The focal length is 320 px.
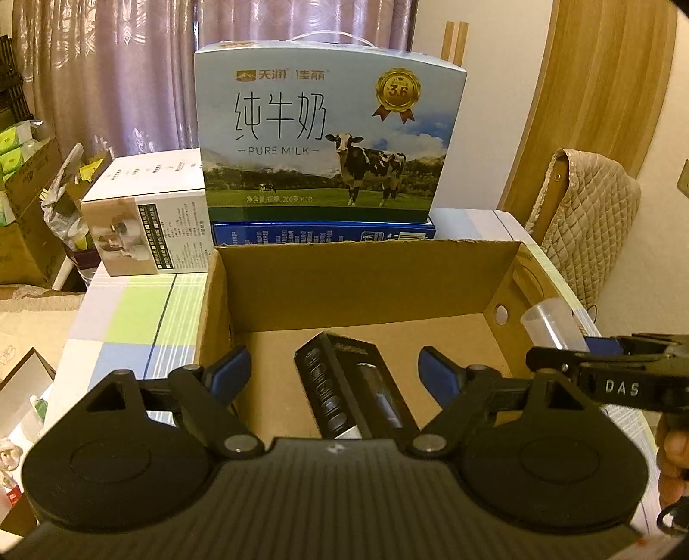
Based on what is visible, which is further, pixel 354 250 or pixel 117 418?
pixel 354 250

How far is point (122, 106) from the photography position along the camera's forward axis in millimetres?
1039

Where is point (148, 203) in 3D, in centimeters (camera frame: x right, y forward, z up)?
(-22.5, 33.3, 8.4)

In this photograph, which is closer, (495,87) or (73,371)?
(73,371)

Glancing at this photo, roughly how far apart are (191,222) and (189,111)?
3.544 ft

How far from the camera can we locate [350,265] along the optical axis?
31.0 cm

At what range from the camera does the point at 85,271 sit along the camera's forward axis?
79.4 centimetres

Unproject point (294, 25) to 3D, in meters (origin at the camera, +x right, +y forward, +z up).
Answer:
(-0.161, 0.975, 0.971)

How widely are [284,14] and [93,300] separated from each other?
3.925 feet

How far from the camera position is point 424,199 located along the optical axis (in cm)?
37.4

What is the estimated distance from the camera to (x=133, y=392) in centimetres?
7.2

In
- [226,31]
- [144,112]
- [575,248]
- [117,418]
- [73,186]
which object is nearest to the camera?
[117,418]

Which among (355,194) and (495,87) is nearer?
(355,194)

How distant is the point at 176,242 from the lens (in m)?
0.381

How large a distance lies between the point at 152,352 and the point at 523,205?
29.47 inches

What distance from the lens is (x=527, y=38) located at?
43.0cm

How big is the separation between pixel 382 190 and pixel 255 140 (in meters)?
0.154

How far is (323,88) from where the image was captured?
27.1cm

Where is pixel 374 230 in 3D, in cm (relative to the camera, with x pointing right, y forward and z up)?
(4.9, 39.4, 5.3)

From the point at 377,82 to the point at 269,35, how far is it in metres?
1.068

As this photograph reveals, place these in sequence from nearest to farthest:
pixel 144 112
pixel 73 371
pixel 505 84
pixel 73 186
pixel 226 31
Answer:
pixel 73 371, pixel 505 84, pixel 73 186, pixel 226 31, pixel 144 112

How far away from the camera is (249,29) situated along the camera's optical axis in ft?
3.083

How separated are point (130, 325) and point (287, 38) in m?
1.201
